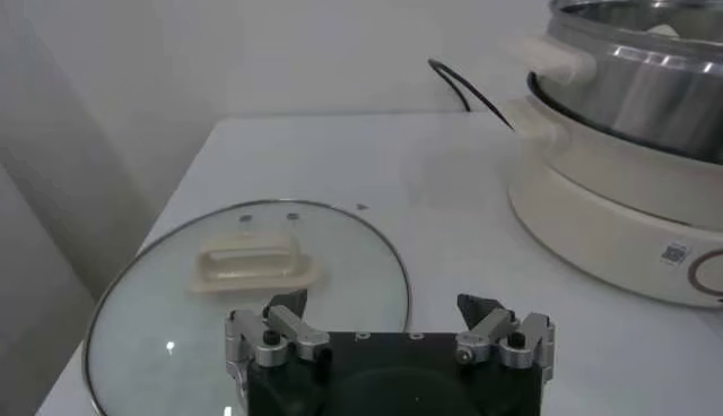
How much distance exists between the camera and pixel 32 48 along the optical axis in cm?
55.8

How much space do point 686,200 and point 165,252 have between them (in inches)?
18.19

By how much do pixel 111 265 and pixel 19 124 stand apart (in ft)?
1.111

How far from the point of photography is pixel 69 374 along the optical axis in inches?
11.22

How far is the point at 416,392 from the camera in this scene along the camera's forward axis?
0.417ft

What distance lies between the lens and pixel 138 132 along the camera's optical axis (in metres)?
0.647

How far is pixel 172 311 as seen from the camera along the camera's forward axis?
31.9 cm

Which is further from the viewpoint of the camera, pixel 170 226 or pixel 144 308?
pixel 170 226

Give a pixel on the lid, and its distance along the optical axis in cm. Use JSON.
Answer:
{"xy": [147, 328], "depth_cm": 30.6}

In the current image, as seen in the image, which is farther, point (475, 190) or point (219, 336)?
point (475, 190)

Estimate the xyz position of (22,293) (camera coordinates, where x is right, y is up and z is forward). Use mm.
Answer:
(-542, -133, 585)

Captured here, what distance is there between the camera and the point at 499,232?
41.6 centimetres

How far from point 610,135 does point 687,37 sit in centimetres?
23.3

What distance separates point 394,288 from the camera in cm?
34.3

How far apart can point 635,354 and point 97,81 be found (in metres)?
0.784

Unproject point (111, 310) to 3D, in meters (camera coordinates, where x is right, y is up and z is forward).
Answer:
(-0.220, -0.087, 0.321)

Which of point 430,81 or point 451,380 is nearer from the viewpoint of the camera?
point 451,380

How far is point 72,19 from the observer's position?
54.0 centimetres
